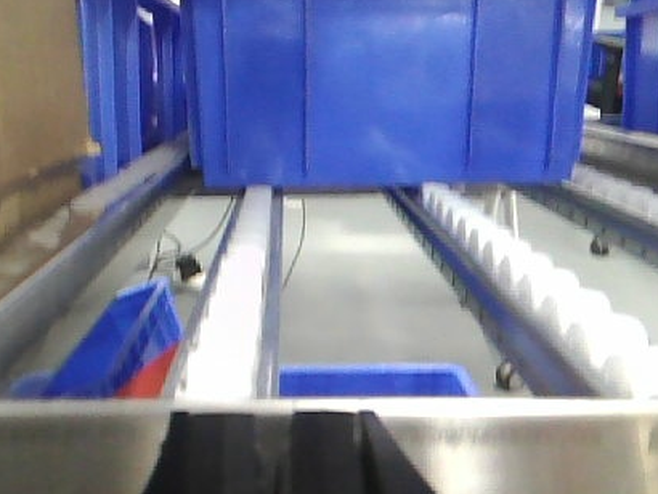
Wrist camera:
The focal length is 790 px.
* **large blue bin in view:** Yep
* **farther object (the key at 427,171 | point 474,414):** Key not found
